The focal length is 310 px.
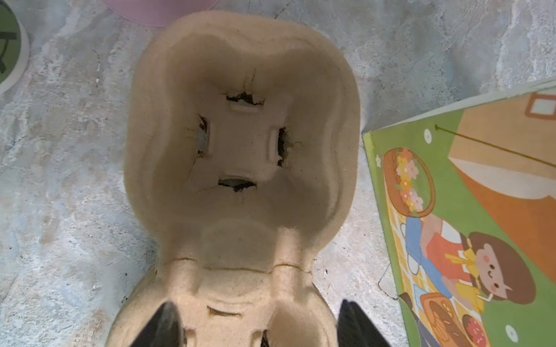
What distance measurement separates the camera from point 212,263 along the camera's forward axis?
13.7 cm

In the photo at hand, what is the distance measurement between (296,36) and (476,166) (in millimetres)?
98

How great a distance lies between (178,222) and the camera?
0.139 m

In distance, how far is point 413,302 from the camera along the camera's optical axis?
8.80 inches

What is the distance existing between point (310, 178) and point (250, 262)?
1.92 inches

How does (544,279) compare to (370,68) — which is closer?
(544,279)

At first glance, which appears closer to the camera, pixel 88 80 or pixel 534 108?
pixel 534 108

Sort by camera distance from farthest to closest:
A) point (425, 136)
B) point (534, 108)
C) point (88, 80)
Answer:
point (88, 80), point (425, 136), point (534, 108)

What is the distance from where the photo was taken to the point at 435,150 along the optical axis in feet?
0.555

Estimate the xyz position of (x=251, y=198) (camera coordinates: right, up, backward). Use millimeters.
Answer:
(-14, -11, -168)

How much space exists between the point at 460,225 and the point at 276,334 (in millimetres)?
107

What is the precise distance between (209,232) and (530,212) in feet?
0.417

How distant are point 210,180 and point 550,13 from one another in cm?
31.3

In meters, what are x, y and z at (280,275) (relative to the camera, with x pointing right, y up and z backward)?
(0.000, -0.041, -0.142)

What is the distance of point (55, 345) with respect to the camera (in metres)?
0.193

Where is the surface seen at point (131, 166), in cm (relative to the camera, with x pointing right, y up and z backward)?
(-6.3, 0.3, -13.1)

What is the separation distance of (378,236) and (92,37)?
0.237 metres

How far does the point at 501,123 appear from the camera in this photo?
13.2 centimetres

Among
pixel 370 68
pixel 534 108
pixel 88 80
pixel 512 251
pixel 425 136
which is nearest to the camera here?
pixel 534 108

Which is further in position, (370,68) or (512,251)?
(370,68)

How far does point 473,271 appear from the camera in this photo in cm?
16.5

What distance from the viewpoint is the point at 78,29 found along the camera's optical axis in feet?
0.631

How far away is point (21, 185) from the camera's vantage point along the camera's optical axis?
0.615 ft
